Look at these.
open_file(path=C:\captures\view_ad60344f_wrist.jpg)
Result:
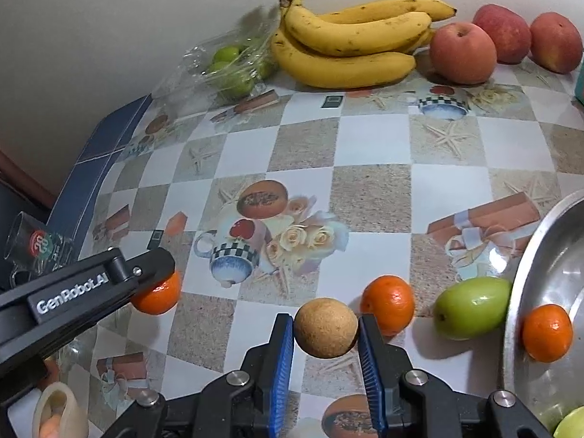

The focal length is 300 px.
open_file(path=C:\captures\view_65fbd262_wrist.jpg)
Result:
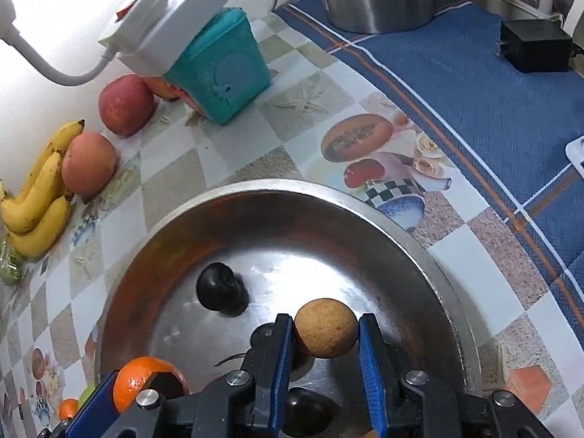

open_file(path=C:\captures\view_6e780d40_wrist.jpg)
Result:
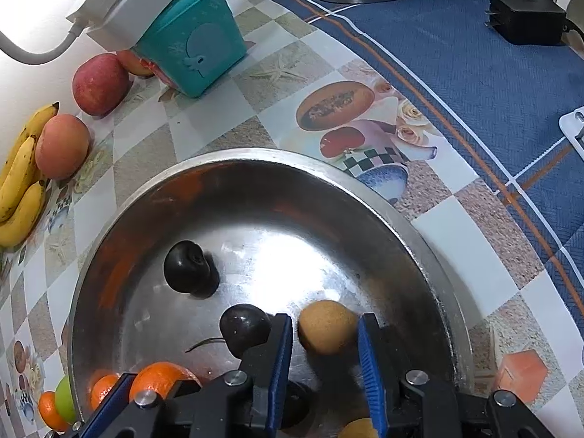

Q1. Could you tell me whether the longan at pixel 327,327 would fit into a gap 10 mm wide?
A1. No

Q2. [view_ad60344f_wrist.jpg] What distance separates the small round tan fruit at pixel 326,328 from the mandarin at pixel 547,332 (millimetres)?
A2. Straight line: 133 mm.

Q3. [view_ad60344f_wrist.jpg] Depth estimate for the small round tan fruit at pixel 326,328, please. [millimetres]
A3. Estimated at 110 mm.

